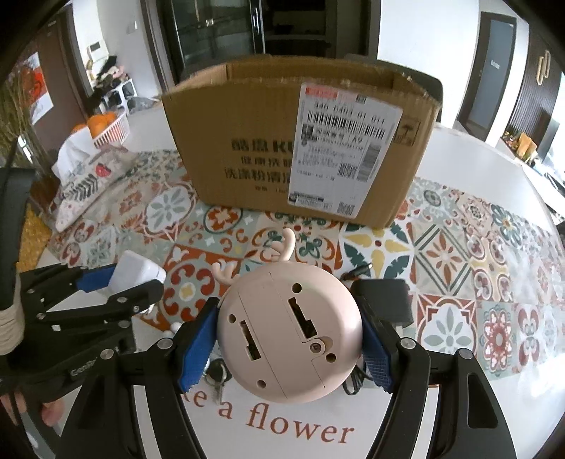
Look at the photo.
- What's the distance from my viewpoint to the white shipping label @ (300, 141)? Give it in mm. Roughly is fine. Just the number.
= 163
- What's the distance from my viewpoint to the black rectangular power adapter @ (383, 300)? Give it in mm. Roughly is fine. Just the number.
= 163
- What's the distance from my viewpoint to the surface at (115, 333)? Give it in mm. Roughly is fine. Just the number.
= 76
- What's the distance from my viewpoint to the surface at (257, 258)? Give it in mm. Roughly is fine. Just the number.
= 223
